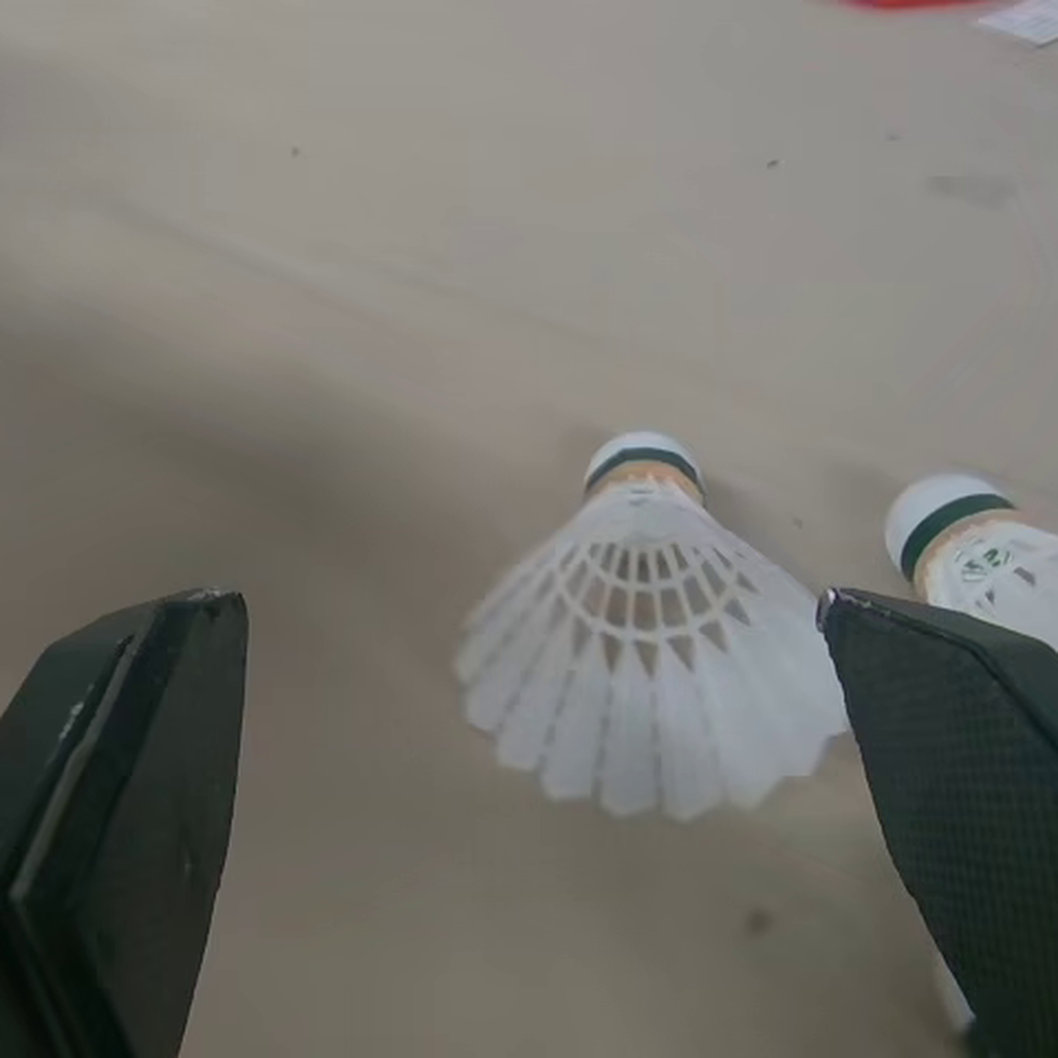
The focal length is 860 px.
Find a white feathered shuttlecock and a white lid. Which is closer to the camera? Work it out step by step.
White feathered shuttlecock: at (642, 666), depth: about 16.9 cm
White lid: at (937, 490), depth: about 18.9 cm
Comparison: 16.9 < 18.9
Closer to the camera: white feathered shuttlecock
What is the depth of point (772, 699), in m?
0.164
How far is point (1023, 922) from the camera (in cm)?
6.6
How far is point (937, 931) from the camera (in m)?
0.078
